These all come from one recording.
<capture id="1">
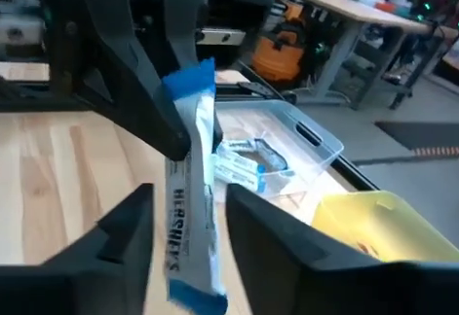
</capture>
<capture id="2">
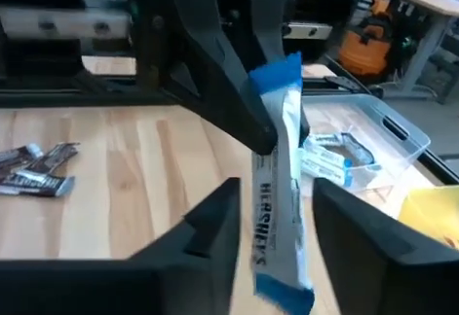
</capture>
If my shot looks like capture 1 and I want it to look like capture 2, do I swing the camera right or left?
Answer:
Left
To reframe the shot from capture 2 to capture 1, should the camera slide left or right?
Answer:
Right
